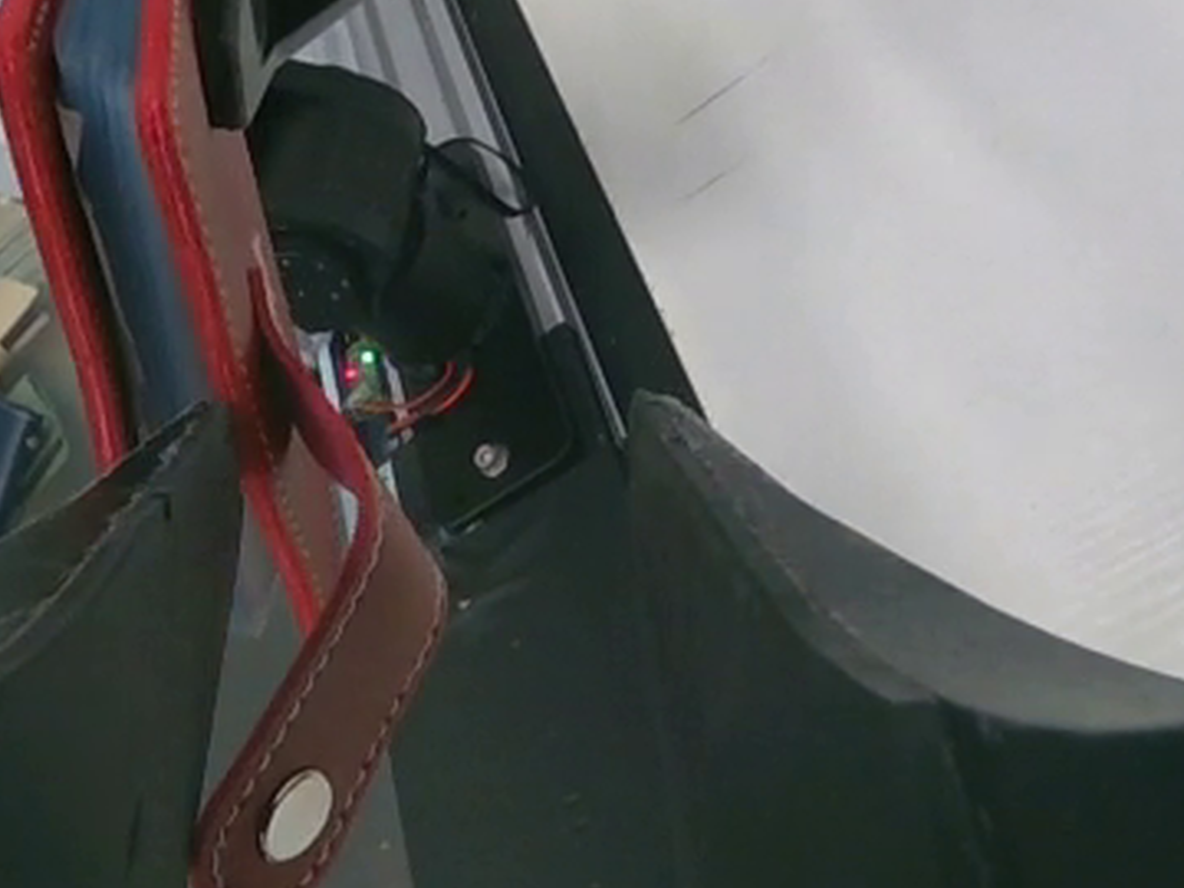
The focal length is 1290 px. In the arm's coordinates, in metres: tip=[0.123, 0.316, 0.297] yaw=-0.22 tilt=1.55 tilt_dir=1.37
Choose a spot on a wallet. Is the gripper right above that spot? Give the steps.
Wallet: at (149, 222)
Going straight down, the gripper lands at: (1107, 881)
Offset right in the image ≈ -0.005 m
Offset up in the image ≈ 0.005 m
Image right, in the arm's axes = (cos(yaw), sin(yaw)) = (cos(-0.22), sin(-0.22)) = (0.976, -0.218)
Image up, in the arm's axes = (-sin(yaw), cos(yaw)) = (0.218, 0.976)
Move = offset right * image right + offset up * image up = -0.005 * (0.976, -0.218) + 0.005 * (0.218, 0.976) = (-0.004, 0.006) m
Target = tip + move = (0.123, 0.316) + (-0.004, 0.006) = (0.119, 0.322) m
Distance to move = sqrt((-0.004)^2 + 0.006^2) = 0.007 m
Lined up (within 0.02 m)? 0.007 < 0.02, so yes
